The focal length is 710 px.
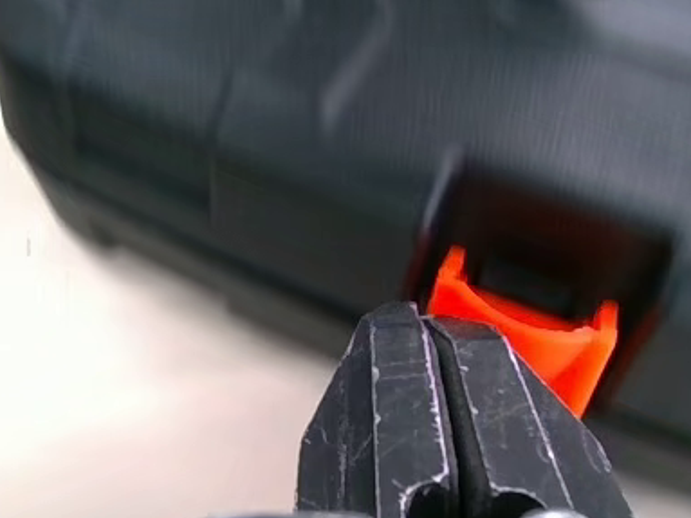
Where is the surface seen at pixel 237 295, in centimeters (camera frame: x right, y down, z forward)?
(-2.3, 0.8, 15.2)

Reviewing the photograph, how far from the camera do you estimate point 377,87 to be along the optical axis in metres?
0.12

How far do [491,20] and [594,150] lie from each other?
0.04m

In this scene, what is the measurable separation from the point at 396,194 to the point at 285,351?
0.06 m

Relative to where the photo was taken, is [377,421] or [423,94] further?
[423,94]

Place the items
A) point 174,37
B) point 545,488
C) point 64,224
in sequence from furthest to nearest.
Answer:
point 64,224, point 174,37, point 545,488

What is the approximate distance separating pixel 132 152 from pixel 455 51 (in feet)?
0.20

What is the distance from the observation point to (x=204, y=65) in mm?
127

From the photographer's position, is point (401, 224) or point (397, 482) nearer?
point (397, 482)

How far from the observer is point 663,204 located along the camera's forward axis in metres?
0.11

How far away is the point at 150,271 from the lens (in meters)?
0.17

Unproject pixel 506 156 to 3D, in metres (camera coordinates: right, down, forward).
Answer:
(0.026, -0.017, 0.115)

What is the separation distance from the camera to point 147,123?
0.419ft

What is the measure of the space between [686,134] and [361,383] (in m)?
0.08

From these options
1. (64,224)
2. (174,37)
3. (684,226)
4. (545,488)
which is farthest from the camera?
(64,224)

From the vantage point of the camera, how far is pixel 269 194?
124 mm

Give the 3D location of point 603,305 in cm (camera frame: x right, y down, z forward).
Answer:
(4.2, 0.7, 11.4)

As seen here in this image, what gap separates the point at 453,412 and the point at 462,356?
10mm

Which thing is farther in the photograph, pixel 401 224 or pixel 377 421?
pixel 401 224

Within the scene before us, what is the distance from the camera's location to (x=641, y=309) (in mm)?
110

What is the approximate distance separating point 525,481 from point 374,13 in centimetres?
10.3

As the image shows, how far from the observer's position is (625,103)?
0.13 meters

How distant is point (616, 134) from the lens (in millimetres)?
122
